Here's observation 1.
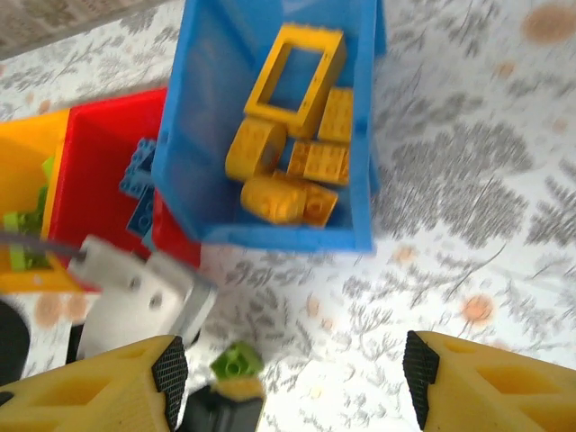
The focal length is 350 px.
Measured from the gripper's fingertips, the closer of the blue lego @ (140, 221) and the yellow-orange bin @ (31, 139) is the blue lego.
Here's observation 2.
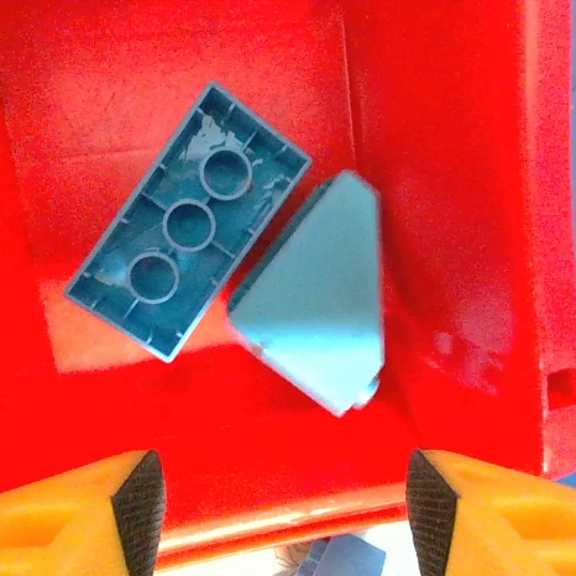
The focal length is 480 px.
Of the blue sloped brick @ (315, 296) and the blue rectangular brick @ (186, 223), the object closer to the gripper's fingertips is the blue sloped brick.
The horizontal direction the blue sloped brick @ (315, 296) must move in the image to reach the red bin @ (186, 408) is left.
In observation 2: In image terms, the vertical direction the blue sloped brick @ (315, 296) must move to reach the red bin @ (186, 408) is down.
